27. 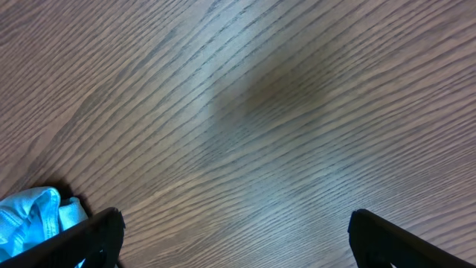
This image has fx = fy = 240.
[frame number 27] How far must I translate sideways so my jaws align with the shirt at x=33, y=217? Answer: 0.216 m left
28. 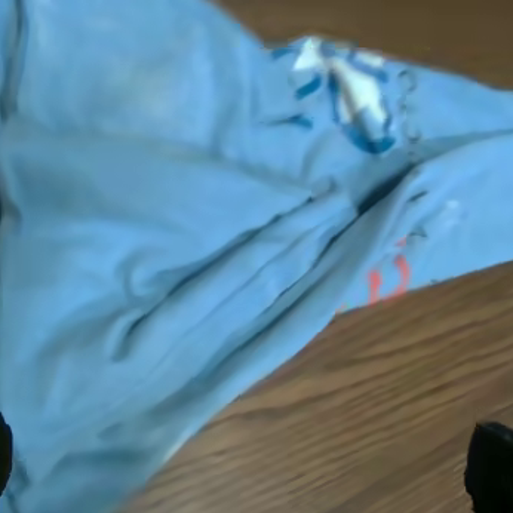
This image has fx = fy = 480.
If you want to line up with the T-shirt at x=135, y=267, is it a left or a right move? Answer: left
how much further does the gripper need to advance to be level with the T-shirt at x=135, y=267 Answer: roughly 0.107 m
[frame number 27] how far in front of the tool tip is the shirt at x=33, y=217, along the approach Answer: roughly 0.121 m
